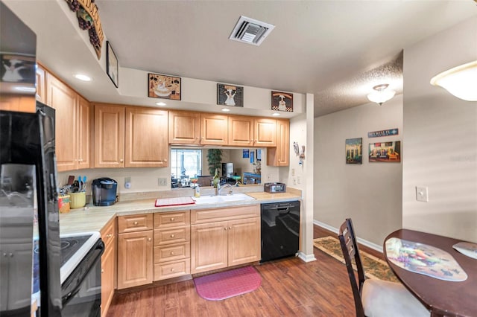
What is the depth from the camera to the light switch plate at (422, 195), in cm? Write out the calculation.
Edges: (422, 186), (422, 201)
True size across the view ≈ 13.1 cm
Apparent size = 201 − 186 = 15 px
Focal length ≈ 200 px
Depth = focal length × true size / apparent size = 200 × 13.1 / 15 = 174.7 cm
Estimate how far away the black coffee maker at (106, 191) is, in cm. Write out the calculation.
Edges: (104, 177), (104, 206)
True size across the view ≈ 33.7 cm
Apparent size = 206 − 177 = 29 px
Depth = focal length × true size / apparent size = 200 × 33.7 / 29 = 232.4 cm
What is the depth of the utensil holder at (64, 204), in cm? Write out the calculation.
Edges: (63, 195), (64, 213)
True size across the view ≈ 17.5 cm
Apparent size = √((64 − 63)² + (213 − 195)²) = 18 px
Depth = focal length × true size / apparent size = 200 × 17.5 / 18 = 194.4 cm
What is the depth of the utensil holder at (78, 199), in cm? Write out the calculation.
Edges: (77, 192), (77, 208)
True size across the view ≈ 18.3 cm
Apparent size = 208 − 192 = 16 px
Depth = focal length × true size / apparent size = 200 × 18.3 / 16 = 228.8 cm
